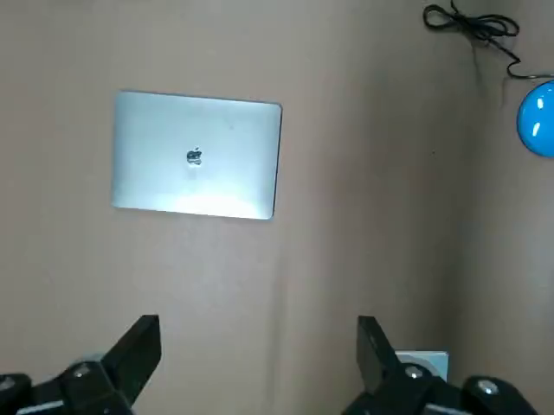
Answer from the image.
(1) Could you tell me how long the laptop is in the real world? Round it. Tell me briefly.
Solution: around 30 centimeters
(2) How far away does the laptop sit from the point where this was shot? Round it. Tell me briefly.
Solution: 62 centimeters.
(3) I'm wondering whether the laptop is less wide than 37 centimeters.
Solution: Yes
